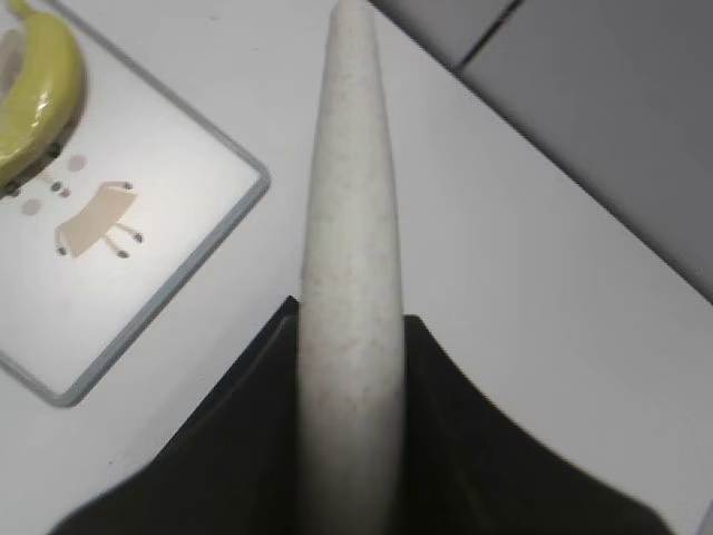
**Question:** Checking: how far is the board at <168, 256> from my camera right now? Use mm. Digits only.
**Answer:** 394

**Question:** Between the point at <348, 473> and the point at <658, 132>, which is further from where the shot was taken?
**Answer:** point at <658, 132>

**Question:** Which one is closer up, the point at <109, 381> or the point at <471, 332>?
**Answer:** point at <109, 381>

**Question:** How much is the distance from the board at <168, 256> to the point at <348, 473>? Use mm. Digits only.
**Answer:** 335

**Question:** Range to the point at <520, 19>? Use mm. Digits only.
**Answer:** 401

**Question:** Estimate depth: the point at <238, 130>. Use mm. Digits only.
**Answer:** 427

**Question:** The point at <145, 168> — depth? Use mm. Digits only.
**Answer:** 401

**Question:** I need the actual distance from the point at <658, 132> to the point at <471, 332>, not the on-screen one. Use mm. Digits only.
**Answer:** 202

